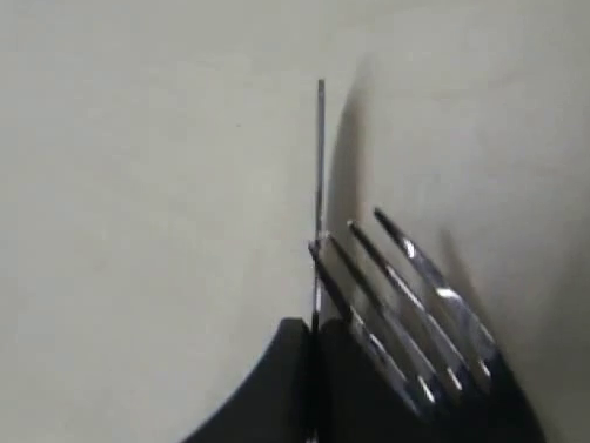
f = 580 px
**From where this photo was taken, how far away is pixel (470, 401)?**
11.4 cm

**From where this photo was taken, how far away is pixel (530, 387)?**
11.5 cm

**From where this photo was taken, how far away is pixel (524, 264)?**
11.6 cm

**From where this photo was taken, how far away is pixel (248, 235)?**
14.4 cm

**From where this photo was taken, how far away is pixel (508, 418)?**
11.2 cm

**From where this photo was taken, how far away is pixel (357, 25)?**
13.2 cm

